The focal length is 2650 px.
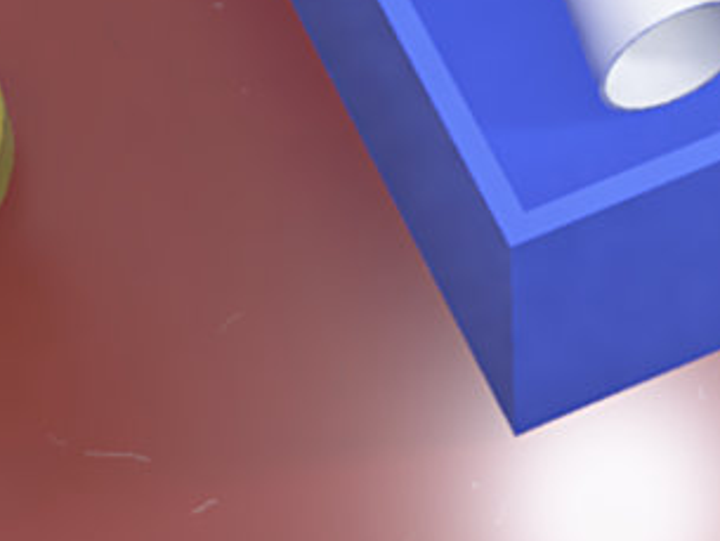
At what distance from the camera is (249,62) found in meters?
1.23

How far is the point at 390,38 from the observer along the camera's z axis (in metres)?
1.04

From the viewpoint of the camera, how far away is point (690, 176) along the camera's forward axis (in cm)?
99.1

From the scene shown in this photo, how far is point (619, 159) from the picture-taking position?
1.19 m
